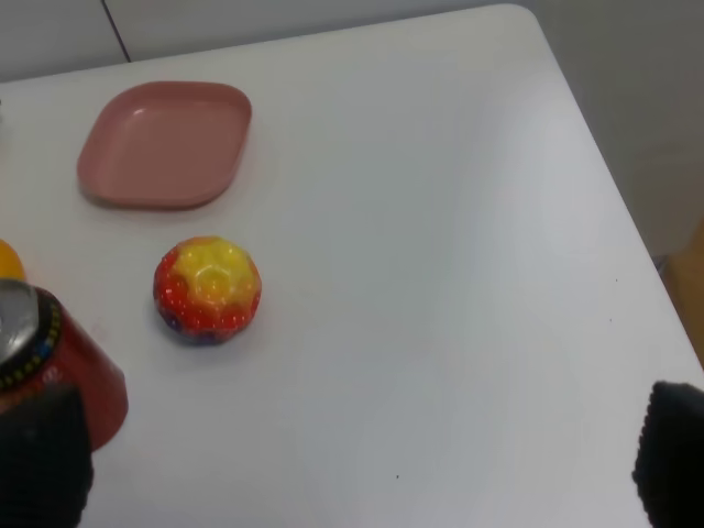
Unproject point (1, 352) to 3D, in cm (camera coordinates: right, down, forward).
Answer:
(-17.7, 4.4, 34.0)

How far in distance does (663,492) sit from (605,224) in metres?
0.41

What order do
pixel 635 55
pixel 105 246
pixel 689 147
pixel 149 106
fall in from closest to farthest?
pixel 105 246 < pixel 149 106 < pixel 635 55 < pixel 689 147

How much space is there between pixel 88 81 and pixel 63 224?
0.591 feet

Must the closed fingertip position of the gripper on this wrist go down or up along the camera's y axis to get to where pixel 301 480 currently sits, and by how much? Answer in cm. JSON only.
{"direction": "down", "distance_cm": 9.9}

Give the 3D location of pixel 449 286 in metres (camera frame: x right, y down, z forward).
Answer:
(0.067, 0.015, 0.476)

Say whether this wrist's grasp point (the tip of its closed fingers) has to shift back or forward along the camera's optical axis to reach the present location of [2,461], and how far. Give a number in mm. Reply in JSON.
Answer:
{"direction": "back", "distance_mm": 29}

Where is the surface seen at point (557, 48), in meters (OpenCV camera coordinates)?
(0.226, -0.241, 0.754)

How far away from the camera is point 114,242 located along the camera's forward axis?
1.718ft

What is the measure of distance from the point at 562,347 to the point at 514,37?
1.095ft

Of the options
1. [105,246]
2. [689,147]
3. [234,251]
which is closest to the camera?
[234,251]

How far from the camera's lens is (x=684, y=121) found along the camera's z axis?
0.90m

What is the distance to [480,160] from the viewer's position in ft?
1.79

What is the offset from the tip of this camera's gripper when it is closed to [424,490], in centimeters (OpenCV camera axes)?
(3.8, 10.2, 27.4)

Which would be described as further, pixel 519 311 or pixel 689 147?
pixel 689 147

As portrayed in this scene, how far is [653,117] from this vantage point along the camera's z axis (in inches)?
34.70

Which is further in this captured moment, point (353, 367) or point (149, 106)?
point (149, 106)

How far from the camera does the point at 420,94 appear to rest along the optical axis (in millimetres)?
601

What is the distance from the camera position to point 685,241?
1197 millimetres

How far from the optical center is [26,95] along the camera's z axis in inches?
25.27

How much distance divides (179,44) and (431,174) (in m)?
0.30

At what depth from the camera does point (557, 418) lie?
41.3cm

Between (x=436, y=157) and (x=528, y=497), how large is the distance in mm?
278

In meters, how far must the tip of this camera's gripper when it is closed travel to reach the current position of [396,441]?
0.30

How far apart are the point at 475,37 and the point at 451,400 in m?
0.38

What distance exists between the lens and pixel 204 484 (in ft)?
1.33

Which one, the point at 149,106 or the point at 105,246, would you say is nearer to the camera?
the point at 105,246
